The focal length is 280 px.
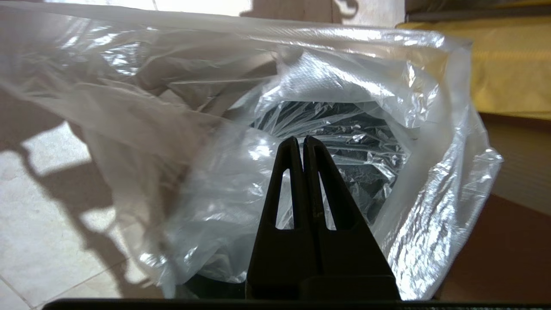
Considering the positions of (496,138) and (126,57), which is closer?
(126,57)

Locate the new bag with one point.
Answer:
(215, 142)

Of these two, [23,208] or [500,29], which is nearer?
[23,208]

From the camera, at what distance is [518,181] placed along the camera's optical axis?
58.3 centimetres

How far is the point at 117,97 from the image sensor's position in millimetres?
349

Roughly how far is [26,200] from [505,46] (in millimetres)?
766

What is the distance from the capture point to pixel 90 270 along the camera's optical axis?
17.39 inches

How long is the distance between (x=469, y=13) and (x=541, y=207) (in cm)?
42.8

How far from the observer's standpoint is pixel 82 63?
1.097ft

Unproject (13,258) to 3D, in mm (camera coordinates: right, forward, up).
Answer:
(-347, 381, -134)

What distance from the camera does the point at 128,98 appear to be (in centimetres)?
34.9

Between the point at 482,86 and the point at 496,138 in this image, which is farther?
the point at 496,138

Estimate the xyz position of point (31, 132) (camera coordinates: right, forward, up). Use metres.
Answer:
(-0.300, 0.352, 0.033)

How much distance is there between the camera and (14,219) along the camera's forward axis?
14.50 inches

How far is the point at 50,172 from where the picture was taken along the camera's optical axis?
375mm

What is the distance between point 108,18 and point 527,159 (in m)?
0.771

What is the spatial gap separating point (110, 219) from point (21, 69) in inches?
9.01

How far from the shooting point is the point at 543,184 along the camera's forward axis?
0.551 m
